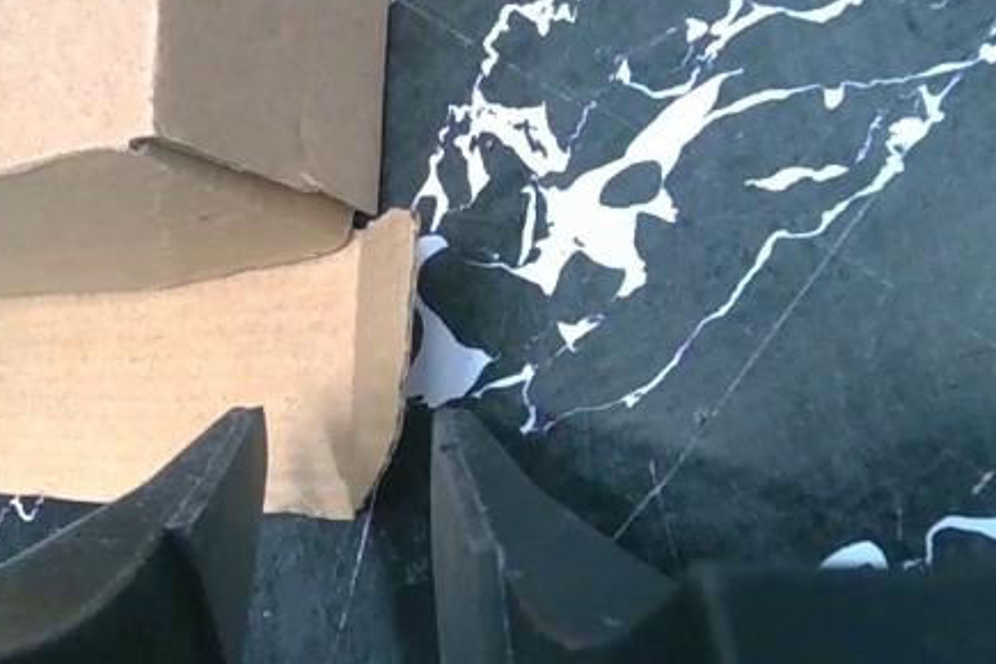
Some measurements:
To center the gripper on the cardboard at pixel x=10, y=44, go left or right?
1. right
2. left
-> 2
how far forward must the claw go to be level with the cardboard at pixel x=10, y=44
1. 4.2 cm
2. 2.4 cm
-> 1
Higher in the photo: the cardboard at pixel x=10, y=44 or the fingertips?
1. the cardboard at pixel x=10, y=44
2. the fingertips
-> 1
